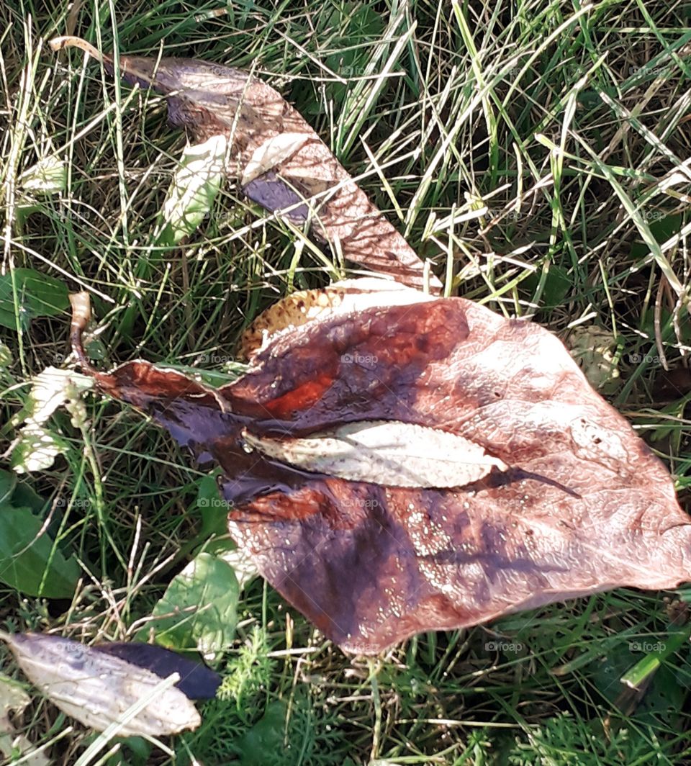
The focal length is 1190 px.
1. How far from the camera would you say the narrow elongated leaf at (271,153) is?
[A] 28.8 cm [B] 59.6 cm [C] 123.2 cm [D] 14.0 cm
[A] 28.8 cm
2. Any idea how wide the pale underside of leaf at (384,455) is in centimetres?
1.4 cm.
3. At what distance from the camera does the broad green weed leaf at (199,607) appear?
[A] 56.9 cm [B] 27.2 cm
[B] 27.2 cm
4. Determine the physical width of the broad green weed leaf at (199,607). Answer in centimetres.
1.8 cm.
